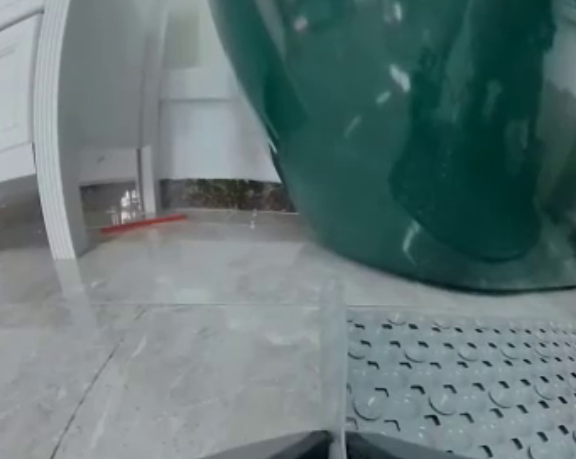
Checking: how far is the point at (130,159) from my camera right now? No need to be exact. That's 79 cm.
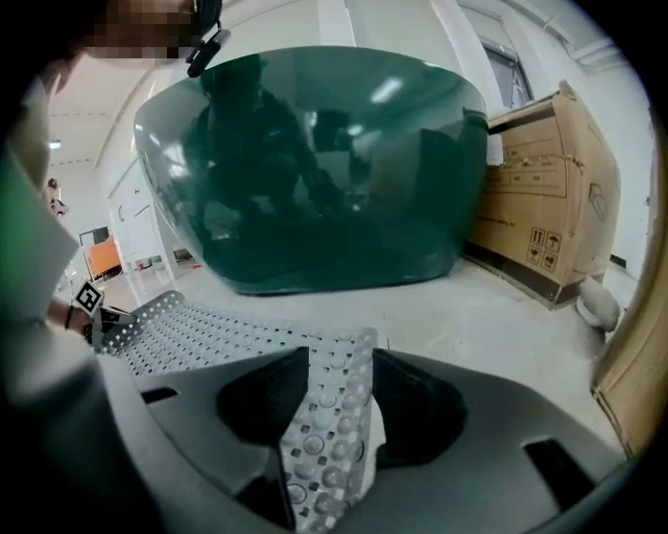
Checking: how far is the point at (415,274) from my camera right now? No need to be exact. That's 39 cm.
